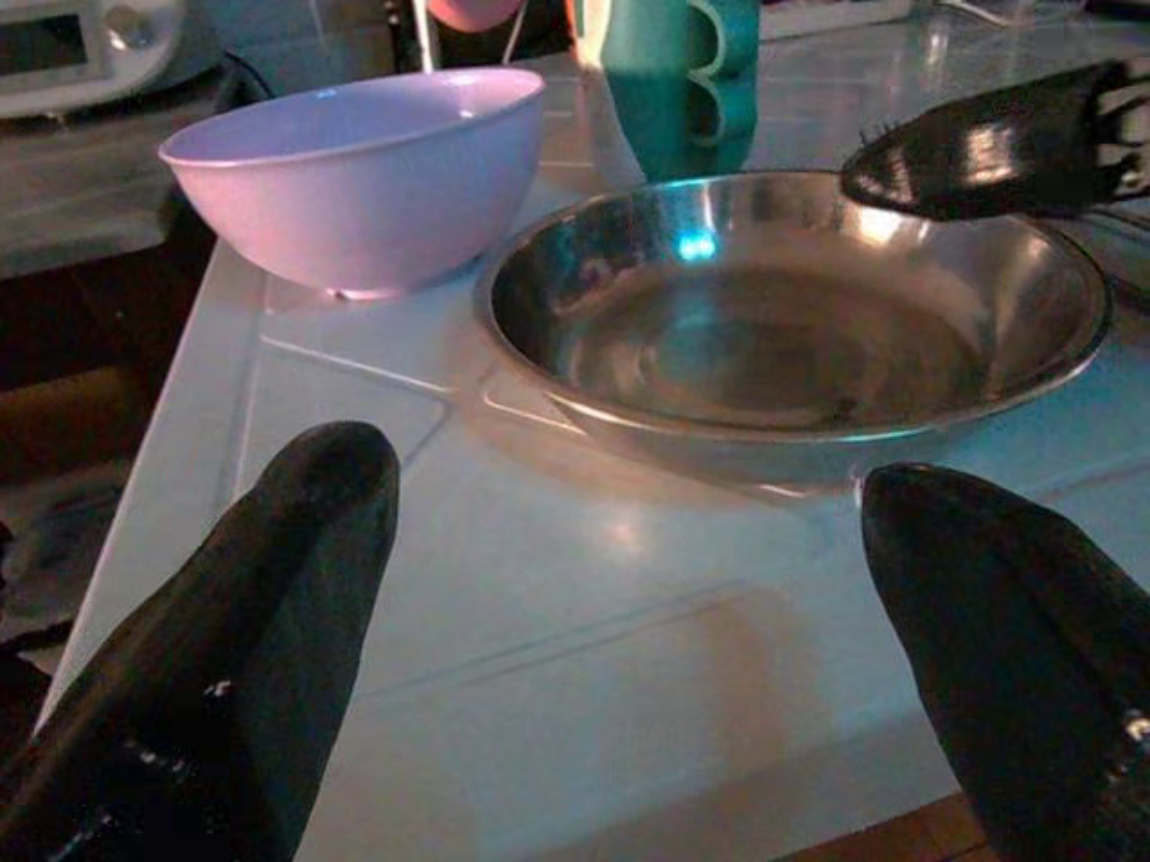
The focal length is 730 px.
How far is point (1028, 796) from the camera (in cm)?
6.6
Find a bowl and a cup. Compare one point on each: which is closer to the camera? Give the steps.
Bowl: at (362, 189), depth ≈ 22.7 cm
Cup: at (669, 112), depth ≈ 28.5 cm
Depths: 22.7 < 28.5
Answer: bowl
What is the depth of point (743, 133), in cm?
28.6
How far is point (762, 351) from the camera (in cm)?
21.3
